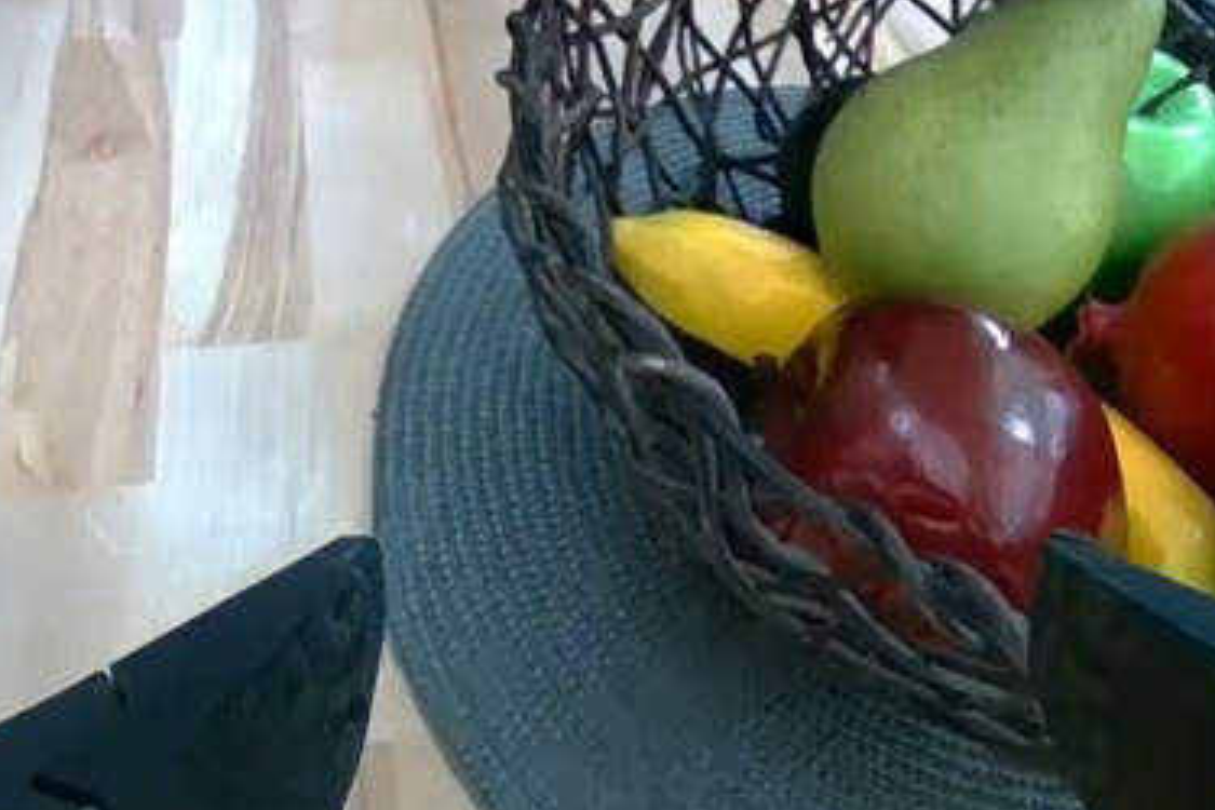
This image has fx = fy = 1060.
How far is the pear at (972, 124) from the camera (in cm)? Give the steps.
True size ≈ 6.9 cm
Edges: (851, 97), (1123, 158)
Apparent size = √((1123 - 851)² + (158 - 97)²) = 279 px
Distance = focal length · true size / apparent size = 1060 · 6.9 / 279 = 26.2 cm
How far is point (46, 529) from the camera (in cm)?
26.3
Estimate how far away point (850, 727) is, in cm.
25.3
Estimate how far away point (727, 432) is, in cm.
18.5
